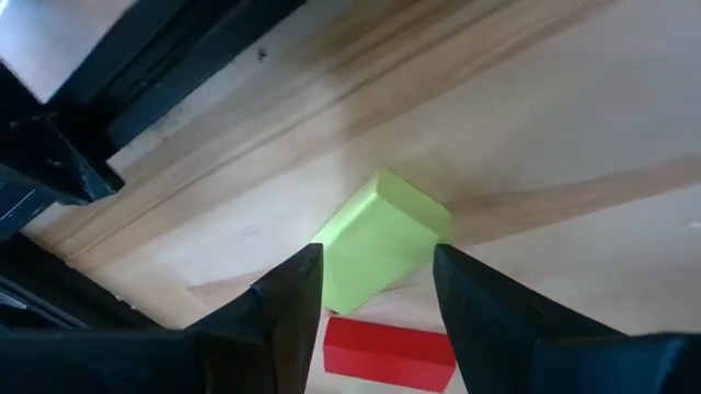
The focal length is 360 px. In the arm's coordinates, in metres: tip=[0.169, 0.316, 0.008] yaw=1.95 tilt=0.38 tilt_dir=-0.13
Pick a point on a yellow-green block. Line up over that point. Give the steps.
Yellow-green block: pixel (377, 246)
Where the gripper would land: (388, 248)
Gap right in the image ≈ -0.003 m
Gap up in the image ≈ 0.000 m
Image right, in the arm's axes = (cos(yaw), sin(yaw)) = (cos(1.95), sin(1.95)) = (-0.370, 0.929)
Image up, in the arm's axes = (-sin(yaw), cos(yaw)) = (-0.929, -0.370)
Move = gap right * image right + gap up * image up = -0.003 * (-0.370, 0.929) + 0.000 * (-0.929, -0.370) = (0.001, -0.003) m
New position = tip + move = (0.169, 0.316) + (0.001, -0.003) = (0.170, 0.313) m
Length of the move = sqrt(0.001^2 + (-0.003)^2) = 0.003 m
Lined up already (within 0.02 m)? 0.003 < 0.02, so yes
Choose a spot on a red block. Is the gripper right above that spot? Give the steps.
Red block: pixel (390, 350)
Where the gripper would land: (388, 248)
Gap right in the image ≈ 0.006 m
Gap up in the image ≈ -0.072 m
Image right, in the arm's axes = (cos(yaw), sin(yaw)) = (cos(1.95), sin(1.95)) = (-0.370, 0.929)
Image up, in the arm's axes = (-sin(yaw), cos(yaw)) = (-0.929, -0.370)
Move = gap right * image right + gap up * image up = 0.006 * (-0.370, 0.929) + (-0.072) * (-0.929, -0.370) = (0.065, 0.032) m
New position = tip + move = (0.169, 0.316) + (0.065, 0.032) = (0.234, 0.348) m
Length of the move = sqrt(0.065^2 + 0.032^2) = 0.072 m
Lined up (within 0.02 m)? 0.072 >= 0.02, so no
